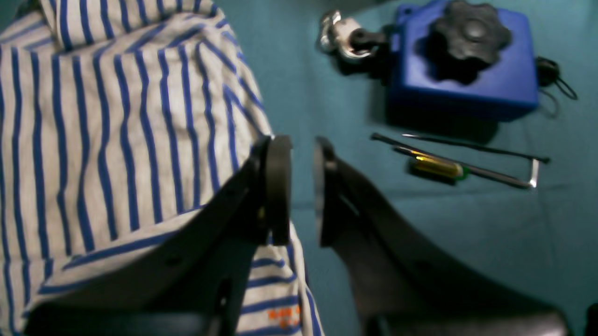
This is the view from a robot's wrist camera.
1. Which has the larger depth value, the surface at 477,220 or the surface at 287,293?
The farther one is the surface at 477,220.
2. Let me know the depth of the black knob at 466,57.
Roughly 20.4 centimeters.
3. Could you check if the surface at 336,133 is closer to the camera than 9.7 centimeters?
no
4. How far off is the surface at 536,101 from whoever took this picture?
Maybe 22.1 centimeters.
